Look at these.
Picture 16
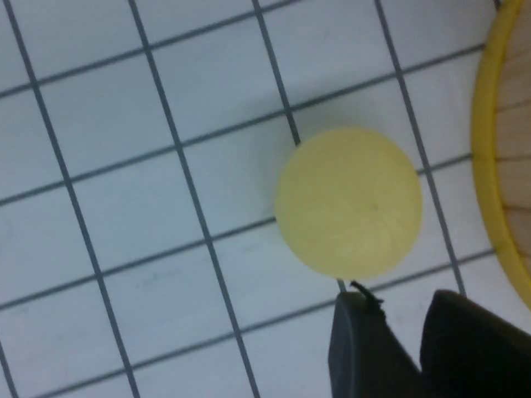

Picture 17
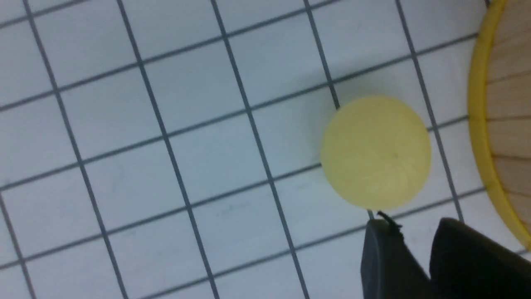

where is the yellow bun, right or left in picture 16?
right
